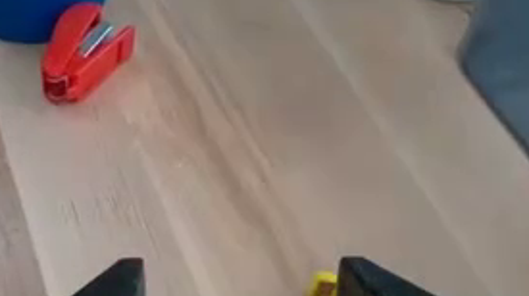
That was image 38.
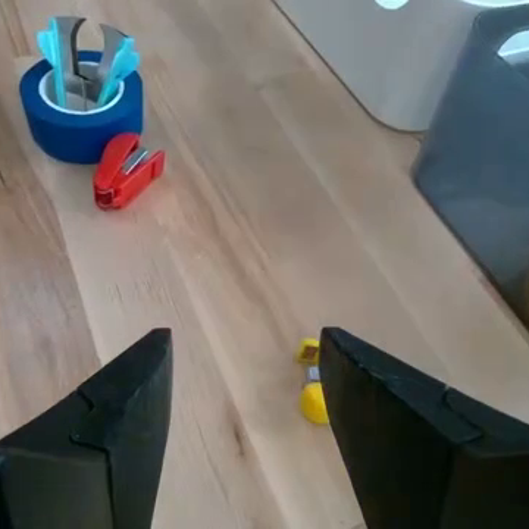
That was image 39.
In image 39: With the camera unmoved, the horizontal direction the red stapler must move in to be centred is right.
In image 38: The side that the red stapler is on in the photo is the left.
